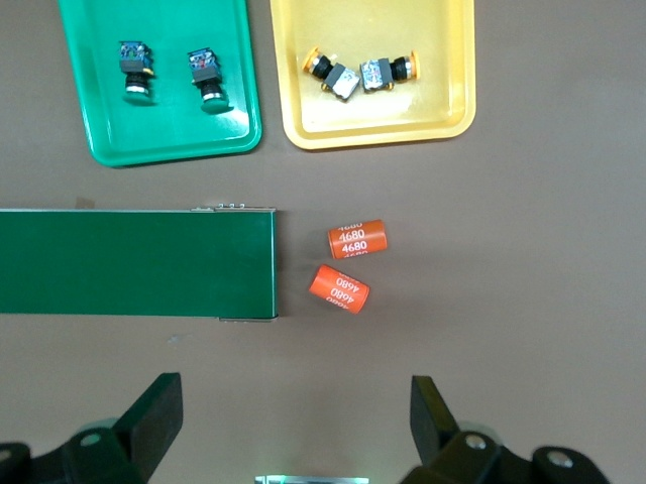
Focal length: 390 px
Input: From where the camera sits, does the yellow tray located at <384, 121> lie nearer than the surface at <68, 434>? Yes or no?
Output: Yes
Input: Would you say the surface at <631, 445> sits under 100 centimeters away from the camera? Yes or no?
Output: Yes
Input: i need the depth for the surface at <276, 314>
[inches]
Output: 21.9 inches
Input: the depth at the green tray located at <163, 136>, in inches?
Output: 22.6 inches
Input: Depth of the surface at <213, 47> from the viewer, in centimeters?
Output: 55.1 centimeters
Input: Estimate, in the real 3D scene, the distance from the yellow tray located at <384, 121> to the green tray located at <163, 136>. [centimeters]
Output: 32.5 centimeters
